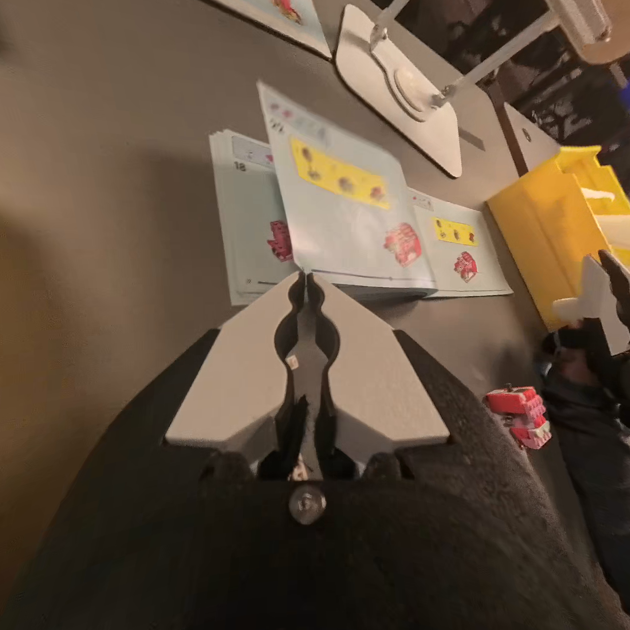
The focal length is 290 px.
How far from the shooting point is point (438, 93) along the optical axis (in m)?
0.434

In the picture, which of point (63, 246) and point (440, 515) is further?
point (63, 246)

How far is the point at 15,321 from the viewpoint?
0.403 ft

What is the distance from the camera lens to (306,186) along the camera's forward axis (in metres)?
0.194

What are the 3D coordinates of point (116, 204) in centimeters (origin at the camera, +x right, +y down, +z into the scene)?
(-10.8, -6.1, 15.5)

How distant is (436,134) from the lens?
1.302 feet

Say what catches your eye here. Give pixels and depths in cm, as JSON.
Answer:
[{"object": "open instruction booklet", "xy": [460, 257], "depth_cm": 35.1}]

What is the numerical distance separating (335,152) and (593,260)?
0.927 ft

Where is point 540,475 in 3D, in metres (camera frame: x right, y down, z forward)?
(0.245, 0.173, 0.329)

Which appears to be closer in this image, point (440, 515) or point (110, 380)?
point (440, 515)

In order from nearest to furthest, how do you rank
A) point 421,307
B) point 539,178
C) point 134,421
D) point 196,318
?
point 134,421 < point 196,318 < point 421,307 < point 539,178

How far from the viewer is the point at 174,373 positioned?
0.262 ft

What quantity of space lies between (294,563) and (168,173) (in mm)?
200

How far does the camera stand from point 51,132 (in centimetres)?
14.6

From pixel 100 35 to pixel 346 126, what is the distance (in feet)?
0.665

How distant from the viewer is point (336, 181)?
0.708 ft

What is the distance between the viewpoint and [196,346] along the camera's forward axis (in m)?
0.089

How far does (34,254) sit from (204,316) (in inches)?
3.14
